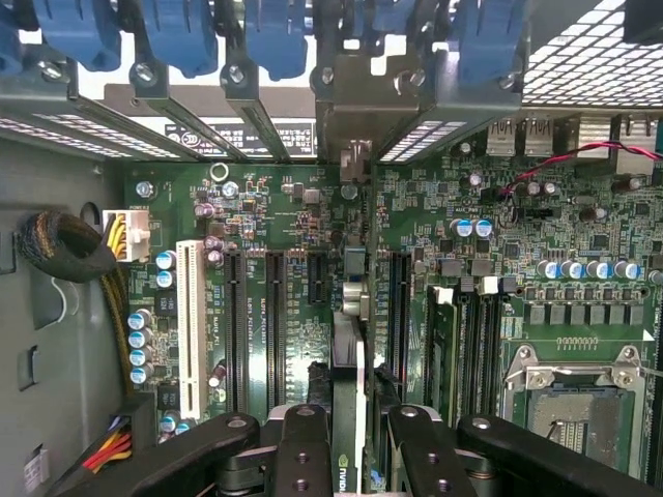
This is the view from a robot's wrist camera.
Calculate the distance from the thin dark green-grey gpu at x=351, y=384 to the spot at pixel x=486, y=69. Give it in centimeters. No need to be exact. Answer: 10 centimeters.
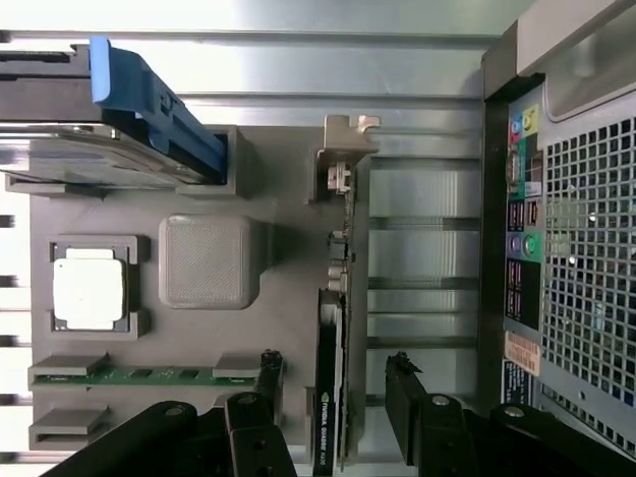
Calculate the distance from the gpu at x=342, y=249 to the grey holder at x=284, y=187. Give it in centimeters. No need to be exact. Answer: 9 centimeters.
